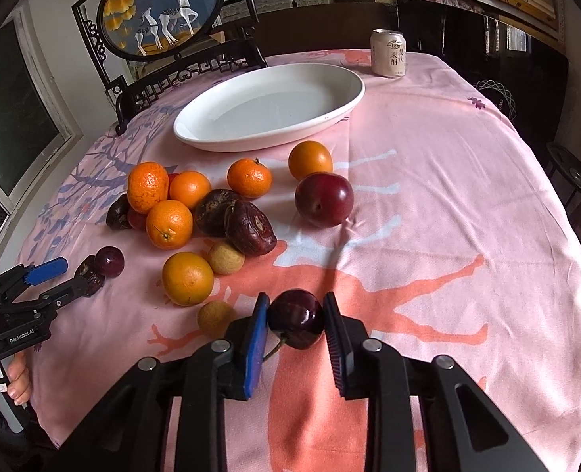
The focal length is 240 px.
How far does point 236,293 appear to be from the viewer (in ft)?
0.524

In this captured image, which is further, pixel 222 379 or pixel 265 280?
pixel 265 280

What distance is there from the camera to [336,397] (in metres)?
0.109

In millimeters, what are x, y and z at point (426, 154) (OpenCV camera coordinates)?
(134, -81, 204)

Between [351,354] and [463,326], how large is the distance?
0.097 m

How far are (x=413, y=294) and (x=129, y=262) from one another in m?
0.237

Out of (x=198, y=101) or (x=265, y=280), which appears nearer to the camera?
(x=265, y=280)

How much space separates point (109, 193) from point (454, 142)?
451 millimetres

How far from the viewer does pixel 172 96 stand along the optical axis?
0.491 meters

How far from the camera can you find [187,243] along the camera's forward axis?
194 mm

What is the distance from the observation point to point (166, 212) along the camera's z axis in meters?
0.171

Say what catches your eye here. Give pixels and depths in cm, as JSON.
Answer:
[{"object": "drink can", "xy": [387, 54], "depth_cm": 30.9}, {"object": "dark red cherry", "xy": [297, 317], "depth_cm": 10.3}, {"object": "large red plum", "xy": [324, 199], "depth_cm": 15.5}]

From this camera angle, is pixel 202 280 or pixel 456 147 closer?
pixel 202 280

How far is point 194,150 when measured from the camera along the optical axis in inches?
11.07

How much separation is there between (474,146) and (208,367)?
0.989 ft

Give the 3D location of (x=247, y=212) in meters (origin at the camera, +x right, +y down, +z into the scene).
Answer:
(-0.028, -0.015, 0.154)

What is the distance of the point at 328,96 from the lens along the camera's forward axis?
29.9 cm

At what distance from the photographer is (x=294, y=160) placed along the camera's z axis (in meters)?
0.193
